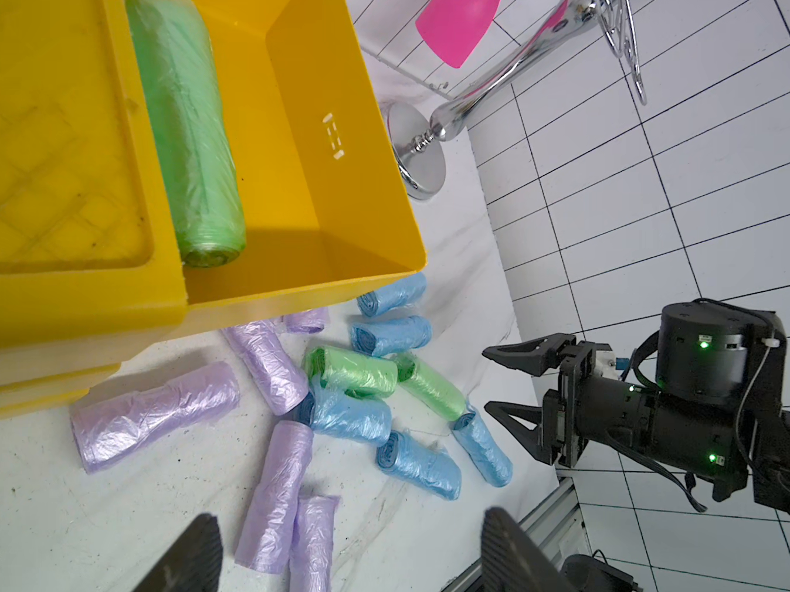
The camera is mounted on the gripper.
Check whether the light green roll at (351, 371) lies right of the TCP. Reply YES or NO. YES
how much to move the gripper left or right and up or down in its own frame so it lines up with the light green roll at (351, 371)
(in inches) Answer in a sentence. The gripper should go 0.4 inches to the right and 6.1 inches down.
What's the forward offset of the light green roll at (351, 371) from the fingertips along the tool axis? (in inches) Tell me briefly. Roughly 10.5 inches ahead of the tips.
